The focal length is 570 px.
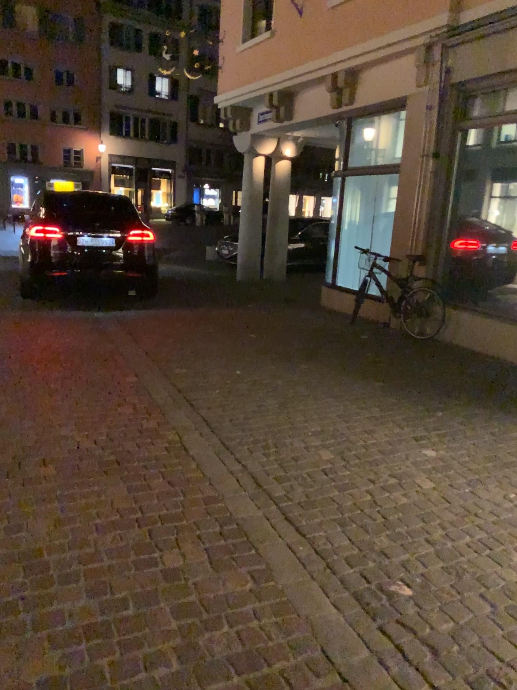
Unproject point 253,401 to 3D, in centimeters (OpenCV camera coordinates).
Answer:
(-4, 44, 443)

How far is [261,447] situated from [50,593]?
168 cm

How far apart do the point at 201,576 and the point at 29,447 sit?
5.15 ft

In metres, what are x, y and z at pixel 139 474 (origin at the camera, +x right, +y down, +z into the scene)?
(-0.65, 0.71, 3.12)

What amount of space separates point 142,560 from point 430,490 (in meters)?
1.58

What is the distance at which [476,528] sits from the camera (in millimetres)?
2706

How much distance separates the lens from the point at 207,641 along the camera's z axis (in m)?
1.95

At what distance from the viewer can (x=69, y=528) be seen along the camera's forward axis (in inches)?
99.8

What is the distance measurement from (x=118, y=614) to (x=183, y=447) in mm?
1521

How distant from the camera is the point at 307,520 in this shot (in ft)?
9.01

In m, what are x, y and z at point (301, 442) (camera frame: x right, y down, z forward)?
(0.28, 0.63, 3.68)

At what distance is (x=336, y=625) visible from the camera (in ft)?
6.79

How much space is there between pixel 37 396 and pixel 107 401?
519mm

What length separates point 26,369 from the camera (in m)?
4.87

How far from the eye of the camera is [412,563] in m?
2.43

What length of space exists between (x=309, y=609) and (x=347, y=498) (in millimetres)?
888

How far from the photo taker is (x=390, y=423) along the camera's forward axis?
402 centimetres

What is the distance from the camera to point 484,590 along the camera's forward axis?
227 cm
